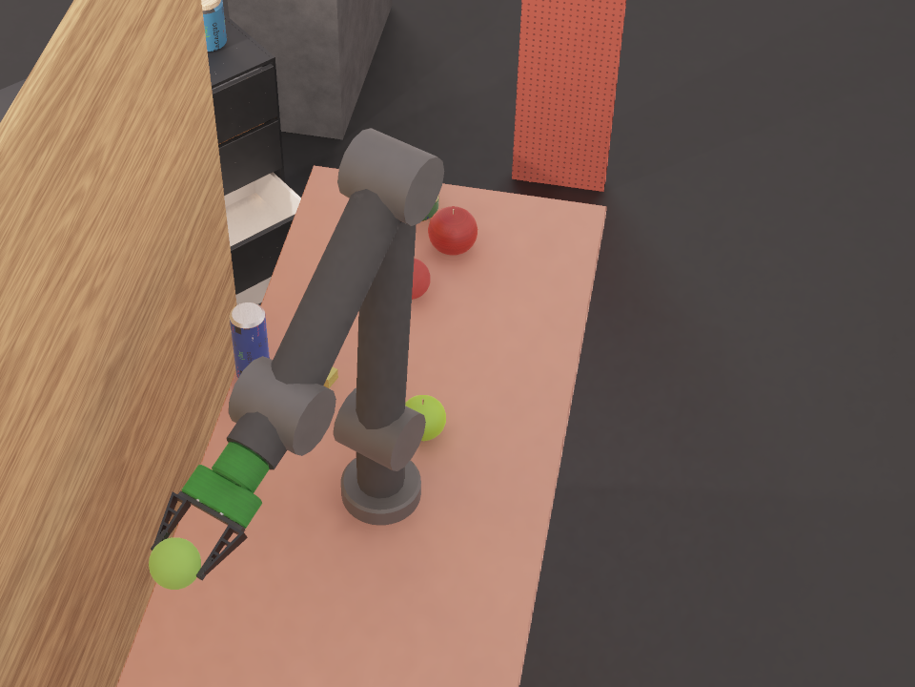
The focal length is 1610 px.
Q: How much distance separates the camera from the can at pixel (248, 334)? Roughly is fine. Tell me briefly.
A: About 238cm.
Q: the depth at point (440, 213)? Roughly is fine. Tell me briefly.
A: 263cm from the camera.
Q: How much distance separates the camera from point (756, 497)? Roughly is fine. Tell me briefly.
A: I'd say 350cm.
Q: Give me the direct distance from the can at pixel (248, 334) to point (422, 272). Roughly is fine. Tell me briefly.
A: Roughly 33cm in a straight line.
